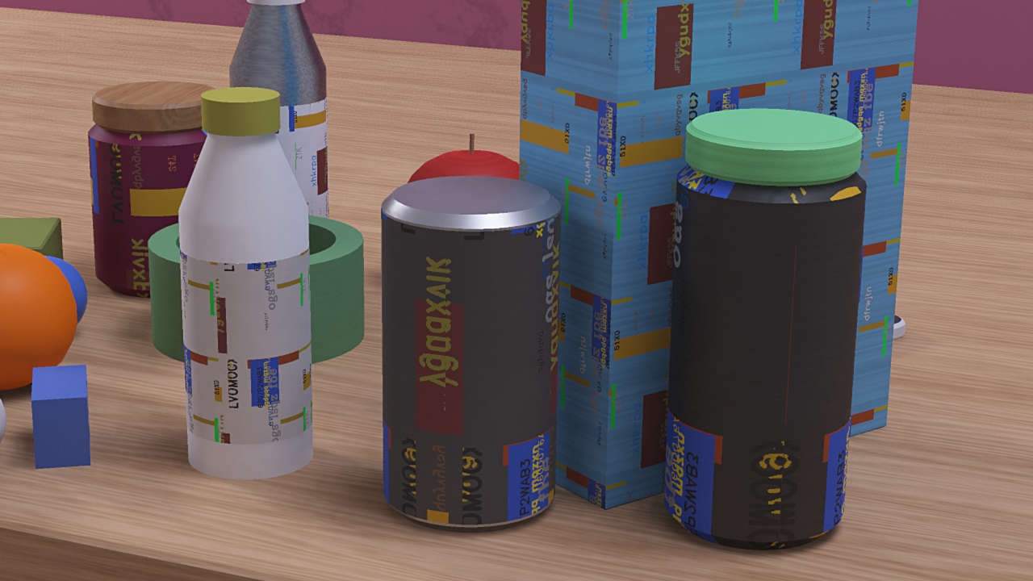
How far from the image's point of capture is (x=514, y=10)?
168.3cm

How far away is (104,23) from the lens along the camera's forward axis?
180.2 centimetres

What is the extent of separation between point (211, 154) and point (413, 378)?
0.121 m

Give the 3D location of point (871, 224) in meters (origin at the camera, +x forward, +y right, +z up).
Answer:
(0.780, 0.145, 0.027)

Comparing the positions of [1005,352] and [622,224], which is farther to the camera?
[1005,352]

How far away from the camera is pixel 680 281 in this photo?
684 millimetres

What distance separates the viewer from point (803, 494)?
27.04 inches

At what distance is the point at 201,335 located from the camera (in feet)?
2.430

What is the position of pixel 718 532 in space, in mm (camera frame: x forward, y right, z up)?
(693, 73, -88)

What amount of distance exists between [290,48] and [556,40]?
0.309m

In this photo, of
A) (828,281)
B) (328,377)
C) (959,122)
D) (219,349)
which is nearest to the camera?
(828,281)

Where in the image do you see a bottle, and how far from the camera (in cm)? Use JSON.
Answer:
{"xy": [245, 295], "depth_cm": 73.1}

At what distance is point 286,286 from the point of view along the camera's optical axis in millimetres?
737

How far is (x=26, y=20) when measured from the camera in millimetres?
1814

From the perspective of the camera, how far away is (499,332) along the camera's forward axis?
2.240ft

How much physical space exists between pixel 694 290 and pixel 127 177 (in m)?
0.385

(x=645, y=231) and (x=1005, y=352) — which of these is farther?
(x=1005, y=352)

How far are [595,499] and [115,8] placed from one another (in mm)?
1235
